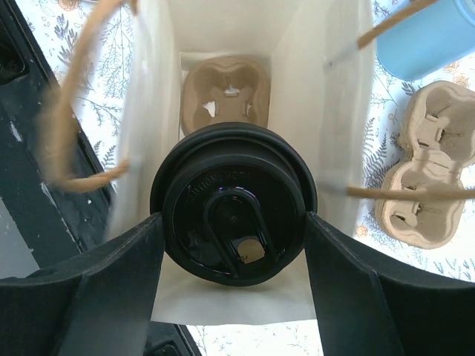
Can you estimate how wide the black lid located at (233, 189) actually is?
0.076 meters
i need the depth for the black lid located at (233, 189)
0.137 meters
